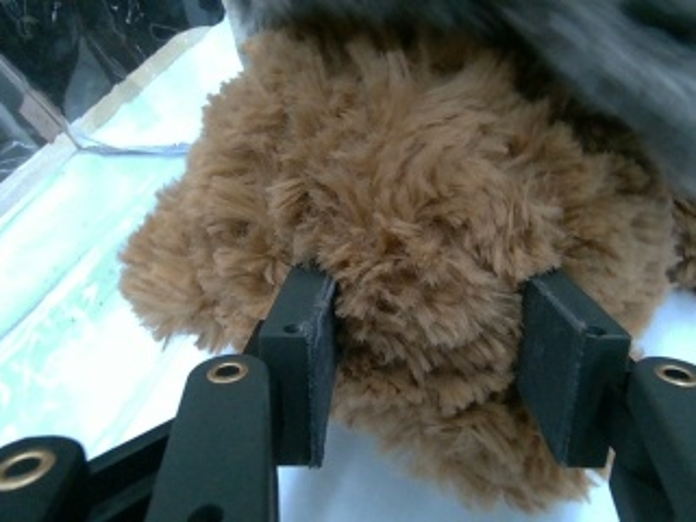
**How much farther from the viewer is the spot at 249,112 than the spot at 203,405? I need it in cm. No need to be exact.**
4

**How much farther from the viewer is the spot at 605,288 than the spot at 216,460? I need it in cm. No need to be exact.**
4

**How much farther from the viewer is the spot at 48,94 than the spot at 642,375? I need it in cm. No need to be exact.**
27

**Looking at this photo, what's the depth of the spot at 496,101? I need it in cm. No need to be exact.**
9

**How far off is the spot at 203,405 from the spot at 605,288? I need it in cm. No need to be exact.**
8

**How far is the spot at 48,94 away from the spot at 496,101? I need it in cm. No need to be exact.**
34

